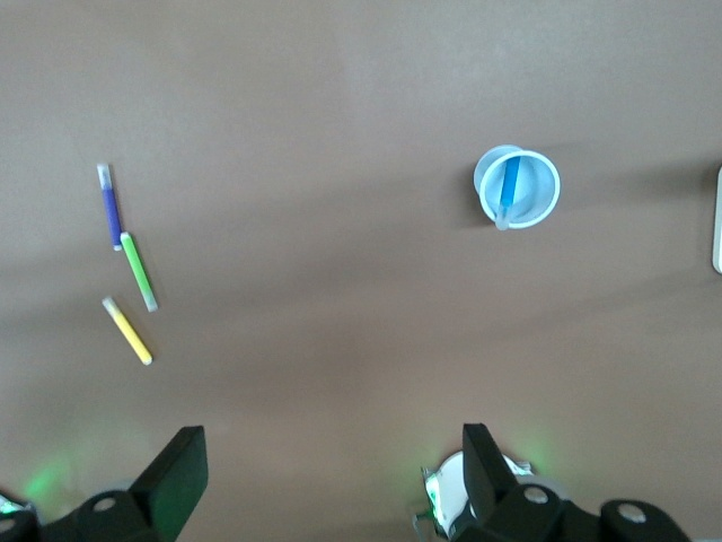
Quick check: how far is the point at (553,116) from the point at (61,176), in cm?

72.7 centimetres.

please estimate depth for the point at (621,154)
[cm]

56.5 centimetres.

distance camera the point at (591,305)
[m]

0.639 metres.

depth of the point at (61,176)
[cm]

67.4 centimetres.

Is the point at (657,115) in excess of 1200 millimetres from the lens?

Nope.

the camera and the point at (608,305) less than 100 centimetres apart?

Yep.

